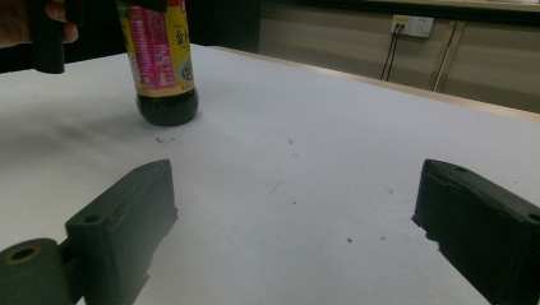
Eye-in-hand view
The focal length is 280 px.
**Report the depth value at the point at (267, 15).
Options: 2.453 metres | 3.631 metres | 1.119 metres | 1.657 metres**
1.657 metres

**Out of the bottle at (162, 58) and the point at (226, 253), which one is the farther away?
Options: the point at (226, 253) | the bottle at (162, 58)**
the bottle at (162, 58)

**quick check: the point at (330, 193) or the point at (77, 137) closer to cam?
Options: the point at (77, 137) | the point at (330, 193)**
the point at (330, 193)

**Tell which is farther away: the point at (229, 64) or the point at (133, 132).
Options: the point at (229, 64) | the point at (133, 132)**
the point at (229, 64)

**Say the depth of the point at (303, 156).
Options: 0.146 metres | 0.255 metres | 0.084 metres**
0.255 metres

